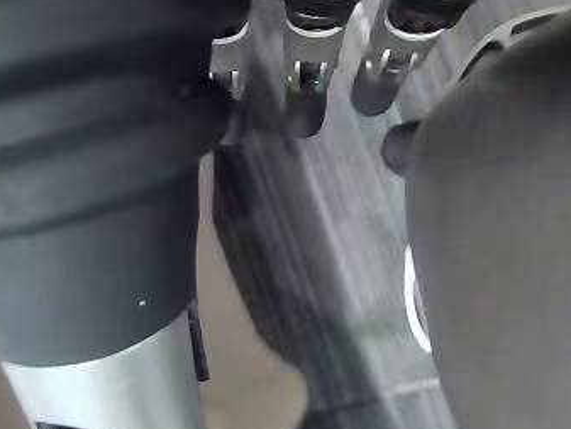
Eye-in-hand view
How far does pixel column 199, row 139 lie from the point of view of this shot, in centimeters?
6.3 centimeters
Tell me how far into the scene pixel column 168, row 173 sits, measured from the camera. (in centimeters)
6.1 centimeters
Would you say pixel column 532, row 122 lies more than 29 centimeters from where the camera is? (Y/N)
N
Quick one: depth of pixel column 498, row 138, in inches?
5.1 inches
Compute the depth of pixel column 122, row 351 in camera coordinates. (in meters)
0.064 meters
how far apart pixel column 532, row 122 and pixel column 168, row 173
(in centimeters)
9.3 centimeters
